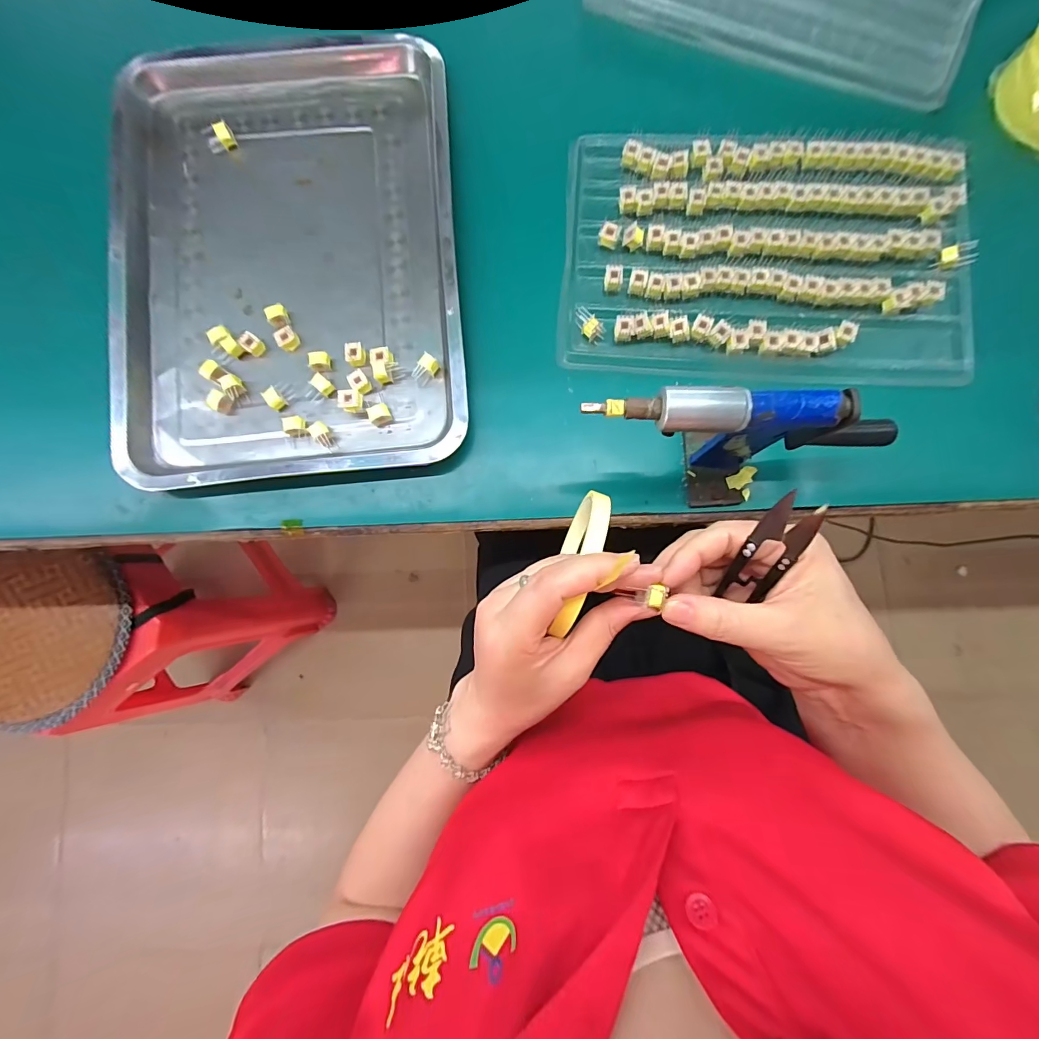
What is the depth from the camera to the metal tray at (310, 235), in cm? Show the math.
Opposite edges: (288, 45), (288, 477)
Actual size across the line of sight ≈ 37.2 cm
Size in pixels = 477 − 45 = 432 px
Focal length ≈ 440 px
Depth = focal length × actual size / size in pixels = 440 × 37.2 / 432 = 37.9 cm
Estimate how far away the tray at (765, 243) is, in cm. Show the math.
Opposite edges: (566, 257), (976, 257)
Actual size across the line of sight ≈ 33.8 cm
Size in pixels = 976 − 566 = 410 px
Depth = focal length × actual size / size in pixels = 440 × 33.8 / 410 = 36.3 cm
